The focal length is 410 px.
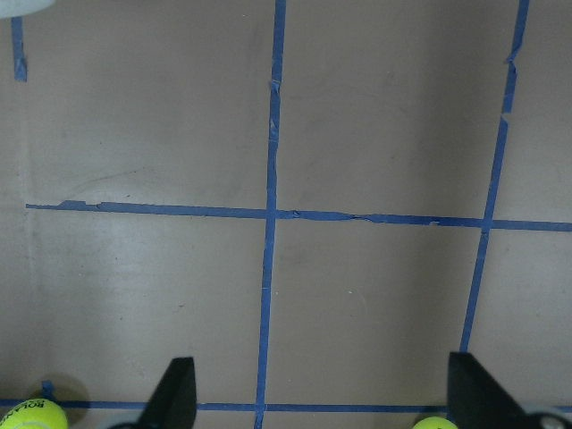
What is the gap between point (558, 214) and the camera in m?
0.459

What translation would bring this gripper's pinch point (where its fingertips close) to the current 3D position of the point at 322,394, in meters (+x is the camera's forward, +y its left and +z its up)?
(0.338, -0.026, -0.161)

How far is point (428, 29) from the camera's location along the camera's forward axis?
40.3 centimetres

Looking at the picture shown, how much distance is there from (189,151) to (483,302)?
1.220ft

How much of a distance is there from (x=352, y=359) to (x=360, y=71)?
12.73 inches

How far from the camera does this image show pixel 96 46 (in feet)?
1.275

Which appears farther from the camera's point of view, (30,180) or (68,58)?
(30,180)

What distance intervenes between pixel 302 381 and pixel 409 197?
9.82 inches

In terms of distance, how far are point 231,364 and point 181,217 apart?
0.183 meters

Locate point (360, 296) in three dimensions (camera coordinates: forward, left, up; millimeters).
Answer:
(468, -79, -96)

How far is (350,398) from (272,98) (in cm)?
36.3

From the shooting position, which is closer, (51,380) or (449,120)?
(449,120)

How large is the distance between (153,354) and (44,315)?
125mm

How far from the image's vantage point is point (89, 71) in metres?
0.394

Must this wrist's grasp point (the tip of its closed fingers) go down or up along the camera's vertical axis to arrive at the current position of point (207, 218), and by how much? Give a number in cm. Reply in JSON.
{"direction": "up", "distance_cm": 5.3}

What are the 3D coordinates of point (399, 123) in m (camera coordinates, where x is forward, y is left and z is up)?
(0.423, -0.110, 0.090)

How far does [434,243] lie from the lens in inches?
18.05

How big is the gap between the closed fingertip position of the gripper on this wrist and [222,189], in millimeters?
294

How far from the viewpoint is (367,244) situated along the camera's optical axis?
0.454m

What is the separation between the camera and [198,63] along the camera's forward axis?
398 mm

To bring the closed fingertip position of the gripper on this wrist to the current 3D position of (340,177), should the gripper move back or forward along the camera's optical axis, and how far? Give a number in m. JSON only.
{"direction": "forward", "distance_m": 0.274}

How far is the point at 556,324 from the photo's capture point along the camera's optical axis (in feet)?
1.623

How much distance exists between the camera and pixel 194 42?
0.393 metres

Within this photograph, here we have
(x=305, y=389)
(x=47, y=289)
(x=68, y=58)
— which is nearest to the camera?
(x=68, y=58)

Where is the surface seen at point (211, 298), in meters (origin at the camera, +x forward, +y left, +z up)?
(0.458, 0.089, -0.096)

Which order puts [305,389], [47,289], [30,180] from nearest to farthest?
[30,180], [47,289], [305,389]

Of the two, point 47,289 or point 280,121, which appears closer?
point 280,121
